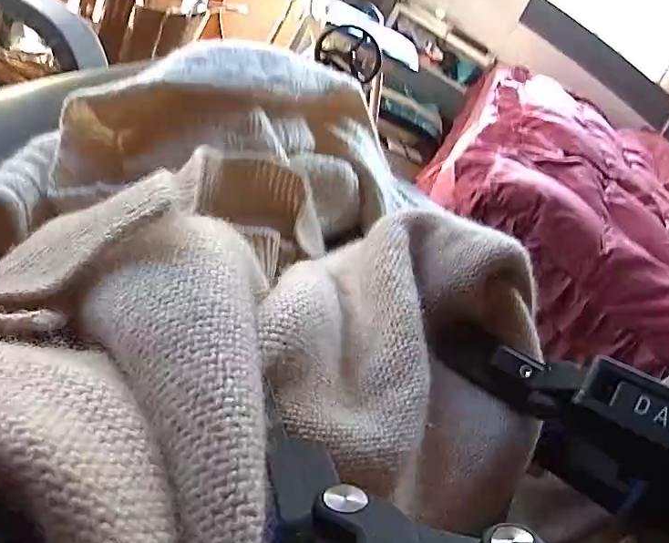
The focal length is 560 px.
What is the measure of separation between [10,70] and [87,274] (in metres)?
1.217

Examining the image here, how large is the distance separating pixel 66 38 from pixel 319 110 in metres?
0.358

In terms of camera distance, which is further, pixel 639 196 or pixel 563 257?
pixel 639 196

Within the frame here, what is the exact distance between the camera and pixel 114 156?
0.338 metres

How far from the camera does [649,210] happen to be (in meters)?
1.257

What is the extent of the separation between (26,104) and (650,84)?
294.3 cm

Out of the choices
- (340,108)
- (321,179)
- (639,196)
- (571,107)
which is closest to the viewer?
(321,179)

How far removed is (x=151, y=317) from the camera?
3.88 inches

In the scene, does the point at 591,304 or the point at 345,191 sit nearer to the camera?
the point at 345,191

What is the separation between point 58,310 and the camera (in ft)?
0.344

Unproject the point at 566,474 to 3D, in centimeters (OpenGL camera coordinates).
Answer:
(10.2, -8.3, -21.3)

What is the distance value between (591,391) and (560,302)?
0.893 metres

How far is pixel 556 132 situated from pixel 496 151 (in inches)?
10.60

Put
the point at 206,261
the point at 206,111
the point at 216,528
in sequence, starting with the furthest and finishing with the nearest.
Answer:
1. the point at 206,111
2. the point at 206,261
3. the point at 216,528

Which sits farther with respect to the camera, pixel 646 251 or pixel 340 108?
pixel 646 251

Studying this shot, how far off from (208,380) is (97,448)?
0.023 metres

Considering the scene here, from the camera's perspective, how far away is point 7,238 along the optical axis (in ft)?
0.925

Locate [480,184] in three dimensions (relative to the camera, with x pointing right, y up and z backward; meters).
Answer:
(0.264, 0.148, -0.970)

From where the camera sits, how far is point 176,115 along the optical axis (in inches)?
14.16

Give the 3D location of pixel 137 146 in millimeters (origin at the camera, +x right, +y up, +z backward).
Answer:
(-127, 83, -346)

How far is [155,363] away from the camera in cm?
9.2

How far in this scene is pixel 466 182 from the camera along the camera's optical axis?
101.5 centimetres

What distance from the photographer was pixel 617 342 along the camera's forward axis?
98.0cm
